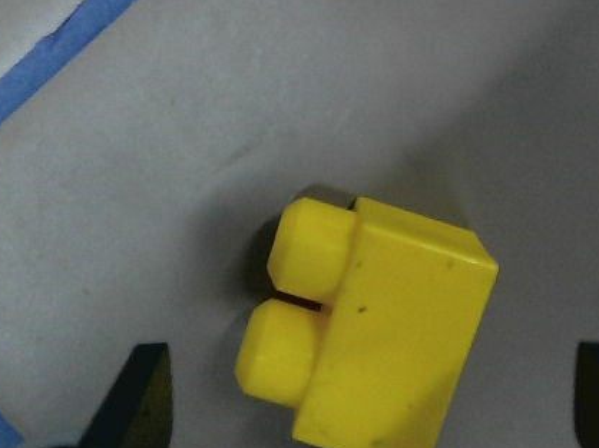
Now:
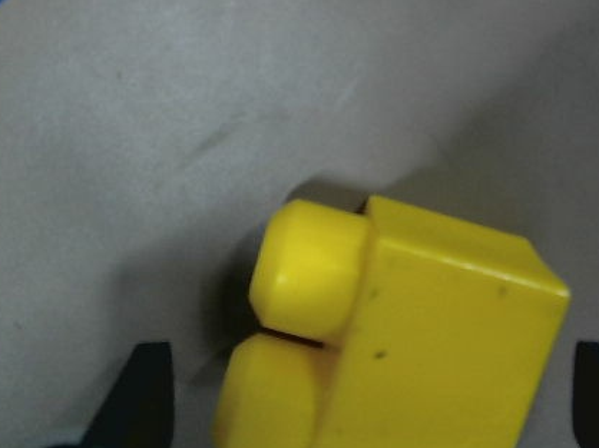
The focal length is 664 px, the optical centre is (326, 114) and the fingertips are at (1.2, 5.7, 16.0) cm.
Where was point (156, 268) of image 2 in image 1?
[195, 247]
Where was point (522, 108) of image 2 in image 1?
[471, 134]
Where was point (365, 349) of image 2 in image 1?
[351, 305]
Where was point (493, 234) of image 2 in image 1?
[448, 226]
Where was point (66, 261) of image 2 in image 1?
[126, 241]
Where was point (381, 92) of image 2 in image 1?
[368, 118]
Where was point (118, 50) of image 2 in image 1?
[173, 83]
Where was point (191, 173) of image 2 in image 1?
[223, 176]
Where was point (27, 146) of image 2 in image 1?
[101, 153]
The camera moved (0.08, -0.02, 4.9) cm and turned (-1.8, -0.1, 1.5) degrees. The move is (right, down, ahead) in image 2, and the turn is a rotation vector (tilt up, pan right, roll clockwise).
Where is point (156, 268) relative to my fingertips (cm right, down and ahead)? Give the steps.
In image 1: (195, 247)
Lens distortion: small
Without the rotation = (195, 247) rotated by (1.8, 0.1, -1.5) degrees = (200, 229)
Shift in x = 200 - 156 = 44 px
Pixels from centre = 200 - 326 = -126 px
Depth = (focal length × move right - pixels from centre × move ahead) / shift = (664 × 0.08 - (-126) × 4.9) / 44 = (53.12 - (-617.4)) / 44 = 670.52 / 44 = 15.2 cm
Right of the camera = (x - centre x) × depth / focal length = (156 - 326) × 15.2 / 664 = -3.9 cm
Down from the camera = (y - centre y) × depth / focal length = (268 - 114) × 15.2 / 664 = 3.5 cm
Offset = (right, down, depth) - fingertips = (-3.9, 3.5, 15.2) - (1.2, 5.7, 16.0) = (-5.1, -2.2, -0.8) cm
Is that point where the fingertips would close? no
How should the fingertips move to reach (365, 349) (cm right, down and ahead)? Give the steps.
In image 1: (351, 305)
Lens distortion: small
Without the rotation = (351, 305) rotated by (1.8, 0.1, -1.5) degrees = (357, 282)
Shift in y = 282 - 349 = -67 px
Pixels from centre = 282 - 114 = 168 px
Depth = (focal length × move down - pixels from centre × move ahead) / shift = (664 × (-0.02) - 168 × 4.9) / (-67) = (-13.28 - 823.2) / (-67) = -836.48 / (-67) = 12.5 cm
Right of the camera = (x - centre x) × depth / focal length = (365 - 326) × 12.5 / 664 = 0.7 cm
Down from the camera = (y - centre y) × depth / focal length = (349 - 114) × 12.5 / 664 = 4.4 cm
Offset = (right, down, depth) - fingertips = (0.7, 4.4, 12.5) - (1.2, 5.7, 16.0) = (-0.5, -1.3, -3.5) cm
Is that point where the fingertips would close? maybe
